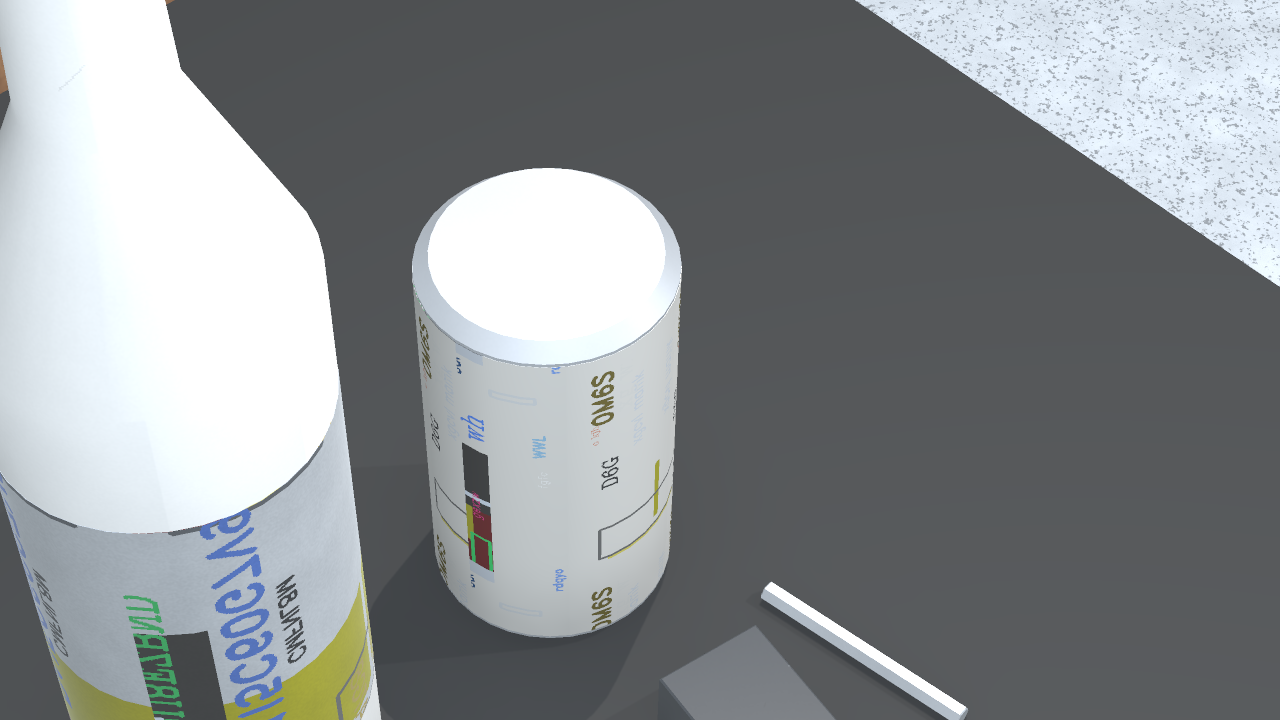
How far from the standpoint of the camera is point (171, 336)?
1.496ft

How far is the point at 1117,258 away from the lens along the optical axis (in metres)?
0.750

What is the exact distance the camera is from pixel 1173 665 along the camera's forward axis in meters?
0.651

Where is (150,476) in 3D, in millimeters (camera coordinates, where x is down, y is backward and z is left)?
(23, -475, 98)

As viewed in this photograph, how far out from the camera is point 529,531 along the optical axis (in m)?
0.612

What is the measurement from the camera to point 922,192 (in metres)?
0.768

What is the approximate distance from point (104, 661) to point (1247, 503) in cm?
33.5

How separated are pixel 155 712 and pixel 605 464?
0.419 ft

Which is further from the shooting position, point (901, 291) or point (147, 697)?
point (901, 291)

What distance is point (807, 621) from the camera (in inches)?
25.71

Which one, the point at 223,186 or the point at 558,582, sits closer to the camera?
the point at 223,186

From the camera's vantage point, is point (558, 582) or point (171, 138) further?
point (558, 582)

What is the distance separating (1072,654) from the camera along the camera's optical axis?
65.2 cm

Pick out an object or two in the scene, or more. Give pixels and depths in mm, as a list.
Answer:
- can [549,397]: 571 mm

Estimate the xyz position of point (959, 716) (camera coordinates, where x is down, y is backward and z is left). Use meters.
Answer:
(0.095, -0.633, -0.085)

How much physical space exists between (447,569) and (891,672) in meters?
0.124

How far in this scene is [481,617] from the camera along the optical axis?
0.652 meters

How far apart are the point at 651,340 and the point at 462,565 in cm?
10.2
